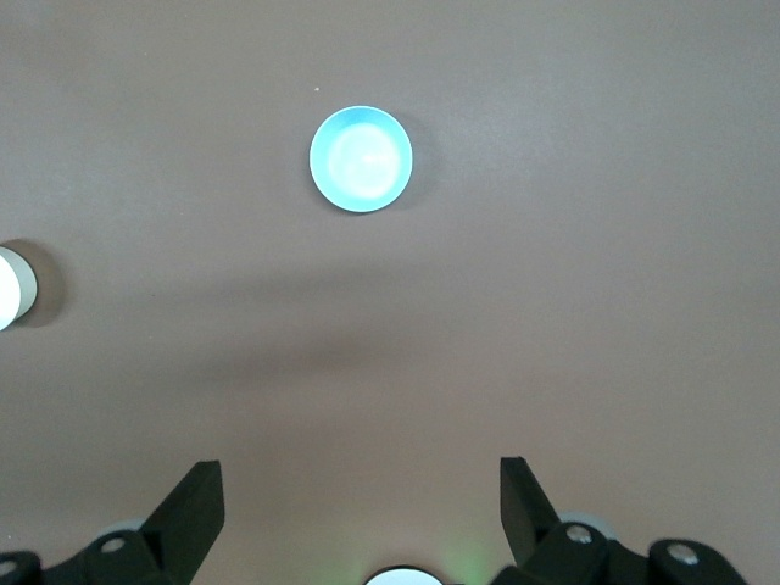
Would the blue bowl near (361,160) make it through a 5 cm-wide passage? no
how far away is the blue bowl near (361,160) from the white bowl near (12,288)
(in centimetres) Digits only. 45.6
Give me the range from the camera to the blue bowl near (361,160). (in centimetres) Digits only. 58.7
